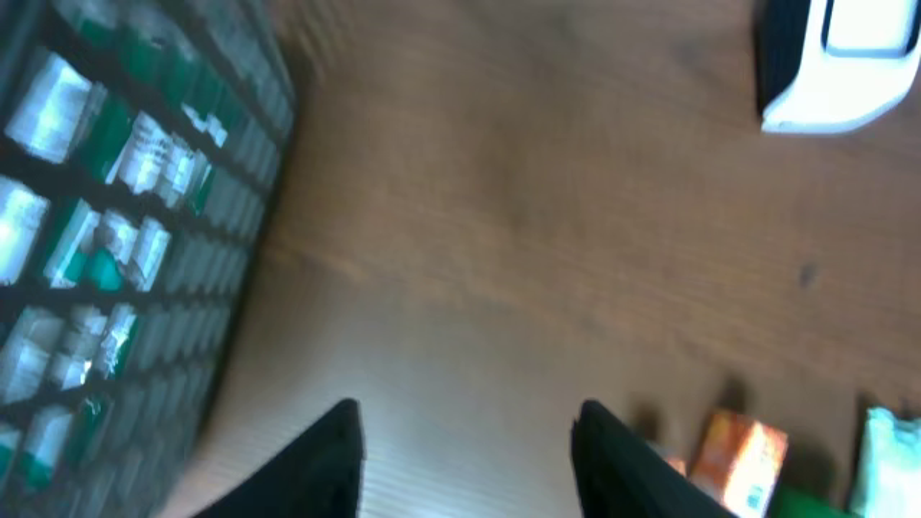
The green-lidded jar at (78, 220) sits fourteen centimetres from the gripper's fingertips.
